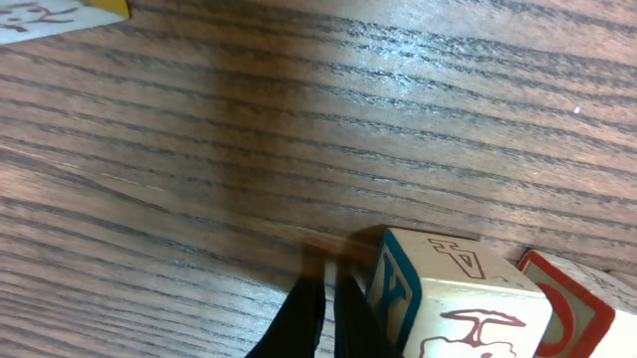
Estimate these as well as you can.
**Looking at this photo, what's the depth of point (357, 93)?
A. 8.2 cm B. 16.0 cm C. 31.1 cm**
A

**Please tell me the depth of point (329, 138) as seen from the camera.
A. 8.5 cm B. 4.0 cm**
A

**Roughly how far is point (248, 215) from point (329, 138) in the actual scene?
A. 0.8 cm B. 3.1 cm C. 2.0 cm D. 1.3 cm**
B

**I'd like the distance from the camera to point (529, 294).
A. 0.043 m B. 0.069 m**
B

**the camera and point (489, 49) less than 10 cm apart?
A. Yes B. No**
A

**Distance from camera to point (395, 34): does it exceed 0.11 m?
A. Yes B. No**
B

